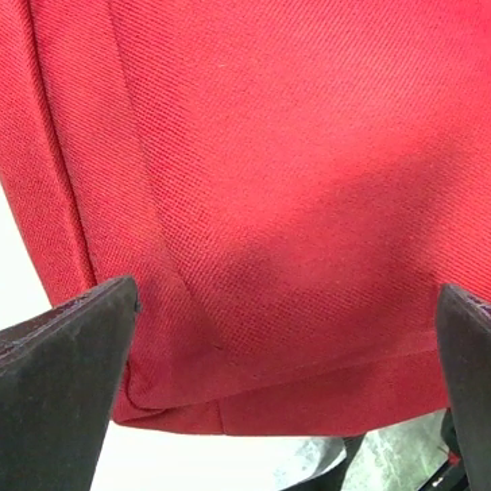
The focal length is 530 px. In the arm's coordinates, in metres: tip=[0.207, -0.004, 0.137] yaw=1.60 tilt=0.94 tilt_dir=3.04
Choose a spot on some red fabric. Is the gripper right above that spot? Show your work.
Red fabric: pixel (300, 118)
Where the gripper would land: (282, 294)
Error right in the image ≈ 0.004 m
Error up in the image ≈ 0.051 m
Image right, in the arm's axes = (cos(yaw), sin(yaw)) = (cos(1.60), sin(1.60)) = (-0.029, 1.000)
Image up, in the arm's axes = (-sin(yaw), cos(yaw)) = (-1.000, -0.029)
Move = error right * image right + error up * image up = 0.004 * (-0.029, 1.000) + 0.051 * (-1.000, -0.029) = (-0.051, 0.003) m
New position = tip + move = (0.207, -0.004) + (-0.051, 0.003) = (0.156, -0.001) m
Length of the move = sqrt((-0.051)^2 + 0.003^2) = 0.051 m
Lined up (within 0.02 m)? 0.051 >= 0.02, so no
